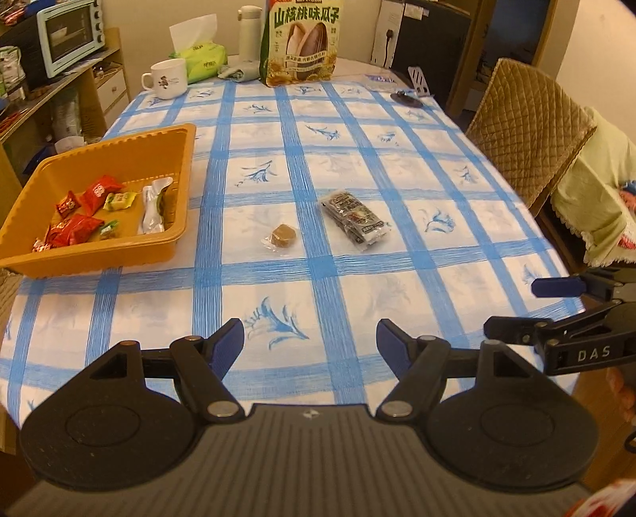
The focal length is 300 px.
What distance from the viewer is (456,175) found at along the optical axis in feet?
1.508

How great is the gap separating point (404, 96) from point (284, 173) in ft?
1.605

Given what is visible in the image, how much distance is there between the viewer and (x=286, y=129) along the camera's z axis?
0.488 m

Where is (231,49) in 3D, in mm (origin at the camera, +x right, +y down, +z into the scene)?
(-364, -930, 1104)

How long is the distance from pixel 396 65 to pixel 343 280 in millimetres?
1045

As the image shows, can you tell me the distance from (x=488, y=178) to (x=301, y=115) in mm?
374

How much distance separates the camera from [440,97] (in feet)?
3.490

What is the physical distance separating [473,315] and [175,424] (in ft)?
1.044

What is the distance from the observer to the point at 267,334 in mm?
259

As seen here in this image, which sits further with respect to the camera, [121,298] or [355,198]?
[355,198]

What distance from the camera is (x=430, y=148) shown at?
0.506 metres

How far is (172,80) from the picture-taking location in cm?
52.8

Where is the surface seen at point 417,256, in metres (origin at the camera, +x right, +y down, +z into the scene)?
(0.126, 0.006, 0.333)

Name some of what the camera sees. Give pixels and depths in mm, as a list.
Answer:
- tall sunflower-seed bag (303,42): 562 mm
- dark snack packet (353,219): 330 mm
- orange tray (180,191): 271 mm
- white mug (167,78): 520 mm
- thermos (249,33): 679 mm
- tissue pack (200,65): 610 mm

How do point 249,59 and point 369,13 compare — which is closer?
point 249,59

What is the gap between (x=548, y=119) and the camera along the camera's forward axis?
2.046 ft

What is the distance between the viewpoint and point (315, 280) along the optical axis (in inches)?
11.83

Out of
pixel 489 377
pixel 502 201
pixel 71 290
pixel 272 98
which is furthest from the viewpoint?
pixel 272 98
